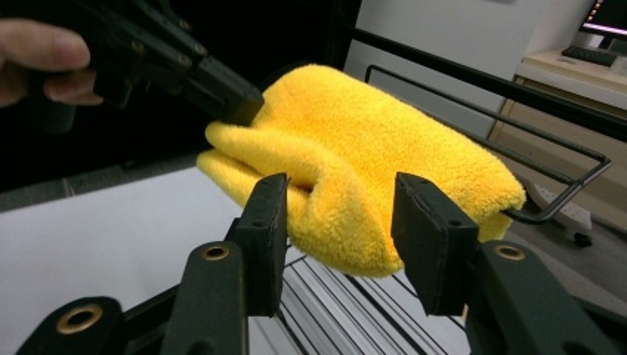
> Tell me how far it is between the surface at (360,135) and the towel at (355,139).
3 millimetres
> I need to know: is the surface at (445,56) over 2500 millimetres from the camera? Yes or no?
no
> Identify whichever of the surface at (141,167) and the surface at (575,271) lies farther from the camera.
the surface at (141,167)
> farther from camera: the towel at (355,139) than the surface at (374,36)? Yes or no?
no
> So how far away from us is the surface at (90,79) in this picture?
185 millimetres
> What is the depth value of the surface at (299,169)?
151 millimetres
